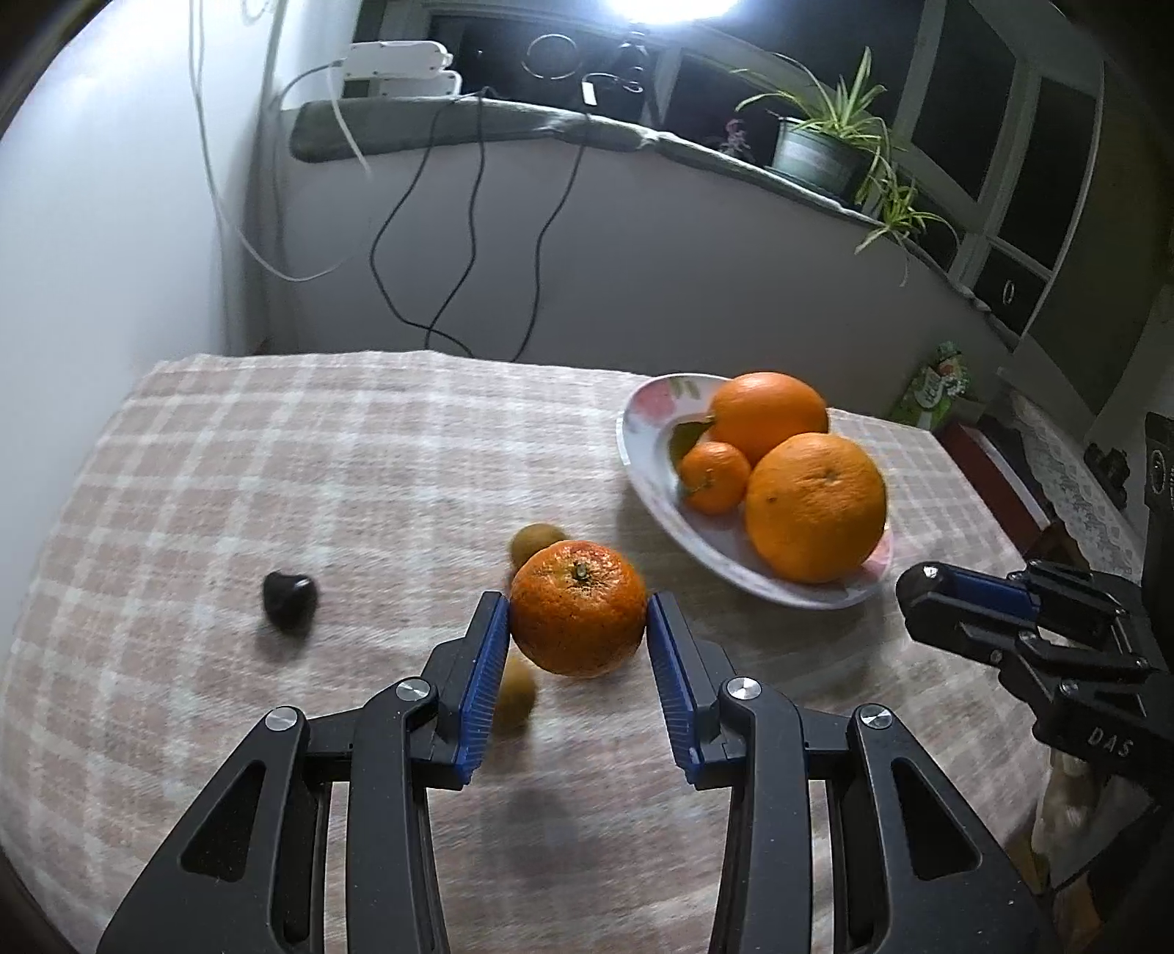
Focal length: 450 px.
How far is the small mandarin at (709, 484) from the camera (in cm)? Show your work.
True size ≈ 3.8 cm
Edges: (701, 513), (722, 442)
Size in the image = √((722 − 701)² + (513 − 442)²) = 74 px
Depth = focal length × true size / size in the image = 450 × 3.8 / 74 = 23.1 cm
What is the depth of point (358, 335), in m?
0.52
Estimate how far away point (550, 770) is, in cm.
13.6
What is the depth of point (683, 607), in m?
0.20
